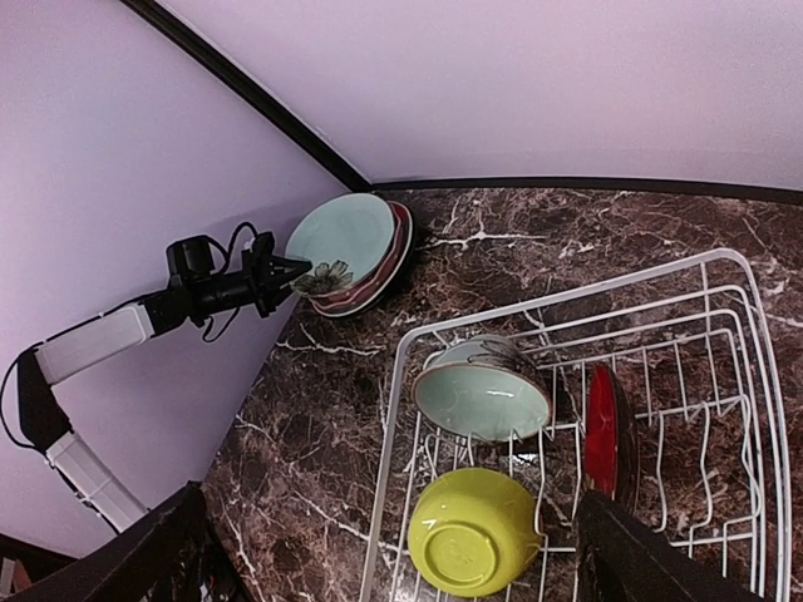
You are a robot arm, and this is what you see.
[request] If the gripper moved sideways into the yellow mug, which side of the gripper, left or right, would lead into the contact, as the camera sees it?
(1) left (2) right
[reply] (2)
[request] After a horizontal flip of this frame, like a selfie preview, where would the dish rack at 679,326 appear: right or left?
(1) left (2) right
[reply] (1)
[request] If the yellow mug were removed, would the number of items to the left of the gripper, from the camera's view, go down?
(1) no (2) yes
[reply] (1)
